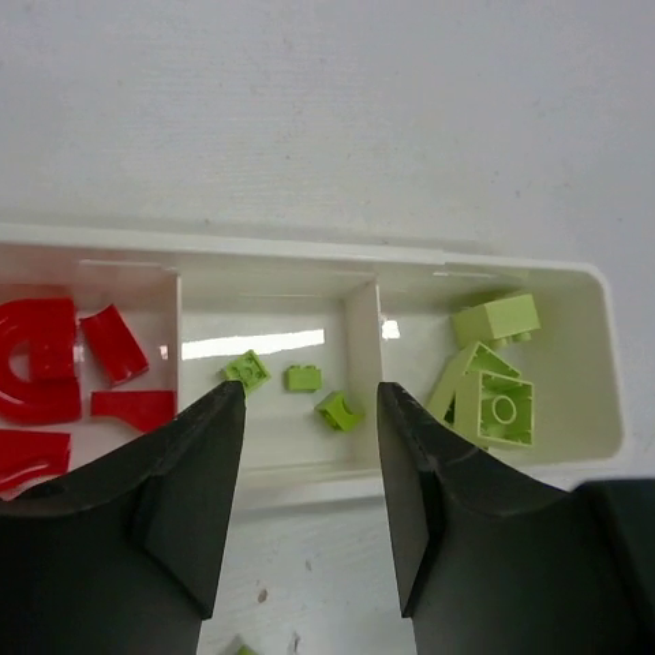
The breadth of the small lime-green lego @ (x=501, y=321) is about 2 cm.
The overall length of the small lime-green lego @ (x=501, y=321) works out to 4 cm.
